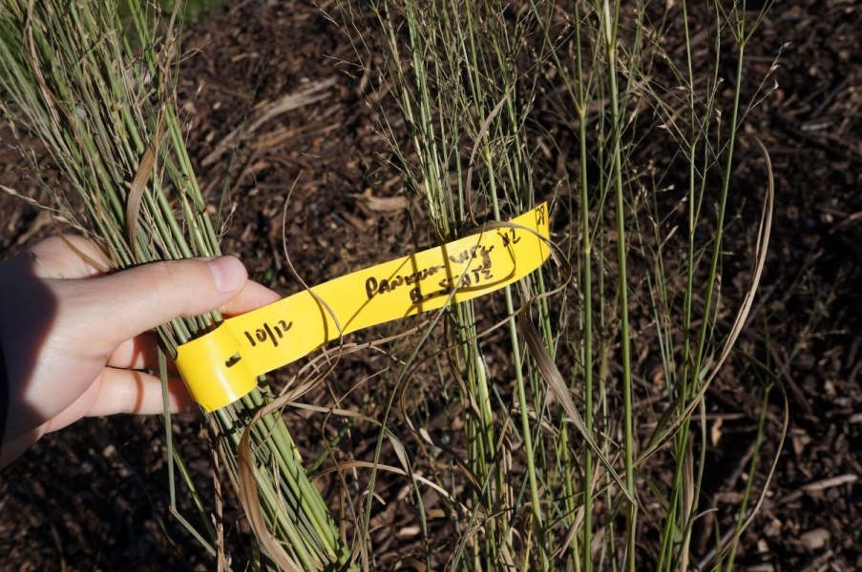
- Is the breadth of the yellow plastic tag located at (357,306) smaller than 1.9 in?
Options: No | Yes
- Yes
- How far is it from the yellow plastic tag located at (357,306) over to the dry brown grass blade located at (741,315)?
Options: 6.5 in | 3.8 in
- 6.5 in
